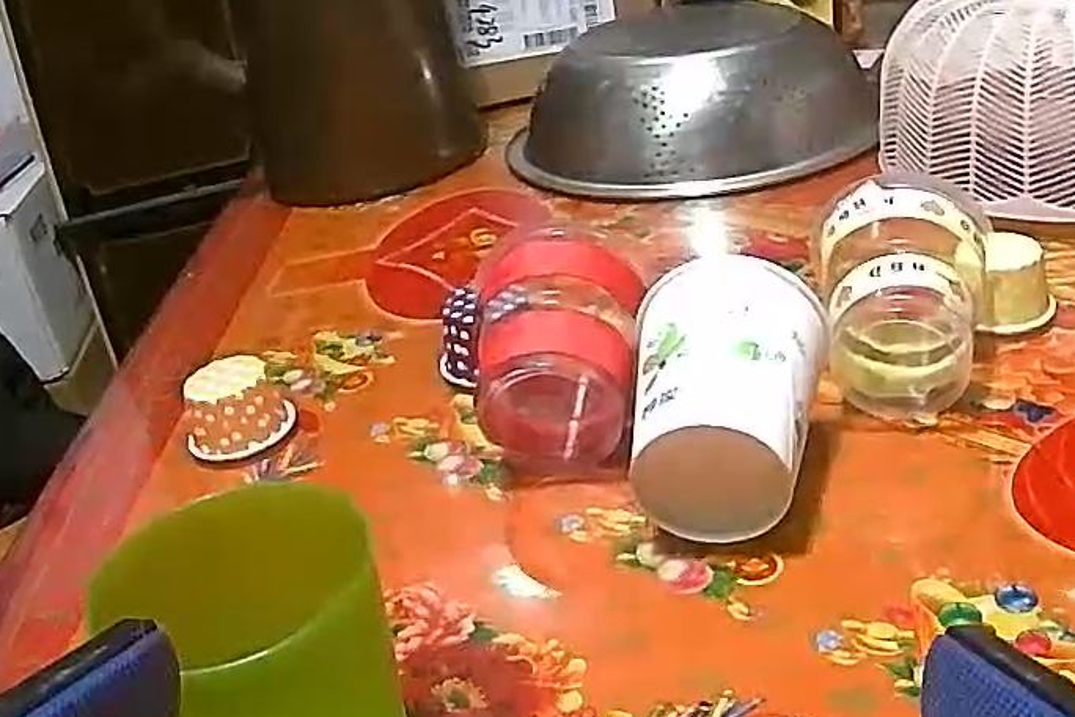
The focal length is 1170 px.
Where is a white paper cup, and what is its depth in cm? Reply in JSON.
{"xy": [728, 330], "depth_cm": 37.0}
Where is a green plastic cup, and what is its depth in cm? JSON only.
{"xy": [256, 585], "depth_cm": 29.2}
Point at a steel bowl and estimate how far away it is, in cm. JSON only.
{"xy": [711, 96], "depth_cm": 65.8}
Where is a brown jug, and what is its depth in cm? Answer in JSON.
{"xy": [352, 88], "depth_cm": 71.4}
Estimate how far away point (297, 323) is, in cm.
58.6
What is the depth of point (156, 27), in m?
0.69
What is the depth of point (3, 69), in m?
1.73
